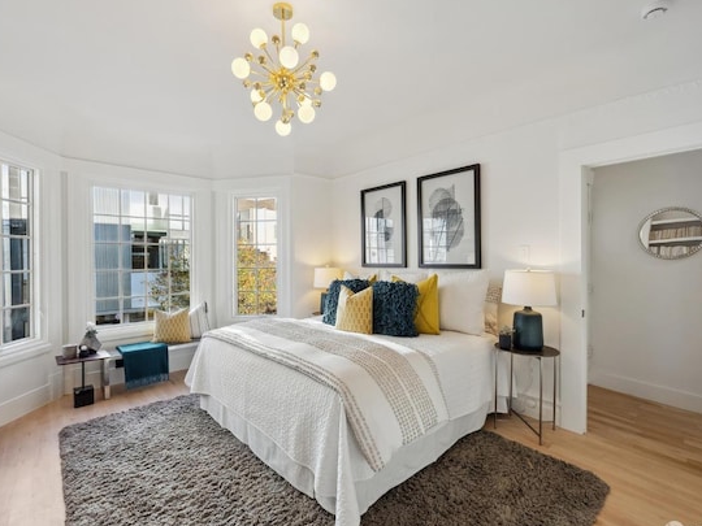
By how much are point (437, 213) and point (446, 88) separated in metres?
1.11

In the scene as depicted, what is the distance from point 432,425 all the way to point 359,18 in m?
2.40

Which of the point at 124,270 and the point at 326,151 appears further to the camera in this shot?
the point at 326,151

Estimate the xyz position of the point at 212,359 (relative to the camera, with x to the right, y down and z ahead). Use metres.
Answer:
(-1.09, 0.75, 2.77)

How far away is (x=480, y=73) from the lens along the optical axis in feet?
9.07

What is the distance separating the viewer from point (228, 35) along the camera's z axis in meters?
2.24

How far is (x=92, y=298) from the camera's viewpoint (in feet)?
11.9

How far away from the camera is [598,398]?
3.38 m

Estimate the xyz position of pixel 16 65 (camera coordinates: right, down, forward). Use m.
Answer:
(-2.39, -1.41, 2.48)

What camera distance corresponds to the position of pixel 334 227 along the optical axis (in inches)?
187

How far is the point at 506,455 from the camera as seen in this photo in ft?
7.71

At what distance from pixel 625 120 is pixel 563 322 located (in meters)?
1.47

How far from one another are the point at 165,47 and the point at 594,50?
2.84 metres

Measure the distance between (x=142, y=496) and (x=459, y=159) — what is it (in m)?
3.46

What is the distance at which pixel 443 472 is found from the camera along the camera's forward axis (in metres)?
2.16

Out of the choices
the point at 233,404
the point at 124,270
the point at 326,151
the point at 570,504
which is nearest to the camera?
the point at 570,504

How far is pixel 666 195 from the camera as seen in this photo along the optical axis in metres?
3.28

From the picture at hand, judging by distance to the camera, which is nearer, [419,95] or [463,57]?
[463,57]

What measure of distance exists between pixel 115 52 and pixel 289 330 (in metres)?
2.28

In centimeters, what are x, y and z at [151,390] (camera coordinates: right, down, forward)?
(-200, 127, 349)

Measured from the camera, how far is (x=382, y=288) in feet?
9.47

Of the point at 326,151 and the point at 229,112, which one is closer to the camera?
the point at 229,112

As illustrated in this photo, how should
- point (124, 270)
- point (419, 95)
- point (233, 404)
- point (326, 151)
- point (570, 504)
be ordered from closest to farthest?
point (570, 504) → point (233, 404) → point (419, 95) → point (124, 270) → point (326, 151)
